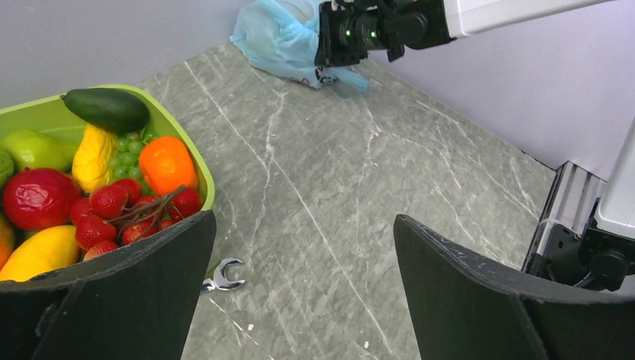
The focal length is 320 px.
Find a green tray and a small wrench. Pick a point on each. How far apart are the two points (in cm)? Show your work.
Green tray: pixel (204, 176), depth ≈ 40.2 cm
Small wrench: pixel (222, 274), depth ≈ 40.9 cm
Gap across the image ≈ 12.5 cm
Depth gap = 40.9 − 40.2 = 0.7 cm
Total distance = √(gap across the image² + depth gap²) = √(12.5² + 0.7²) = 12.5 cm
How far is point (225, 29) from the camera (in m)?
0.680
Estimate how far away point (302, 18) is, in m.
0.599
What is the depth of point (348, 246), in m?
0.467
